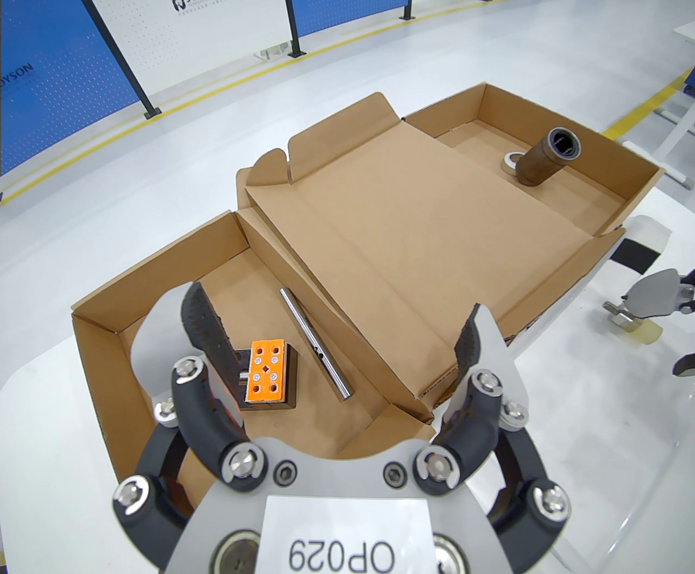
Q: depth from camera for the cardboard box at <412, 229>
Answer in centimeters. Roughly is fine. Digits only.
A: 30
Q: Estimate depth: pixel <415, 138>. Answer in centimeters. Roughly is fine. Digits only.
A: 37
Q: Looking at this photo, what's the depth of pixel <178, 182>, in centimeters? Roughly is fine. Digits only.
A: 162
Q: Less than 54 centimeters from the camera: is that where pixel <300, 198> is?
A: yes
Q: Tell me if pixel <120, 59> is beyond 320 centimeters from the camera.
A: no
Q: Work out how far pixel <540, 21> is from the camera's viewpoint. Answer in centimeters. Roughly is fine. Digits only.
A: 270
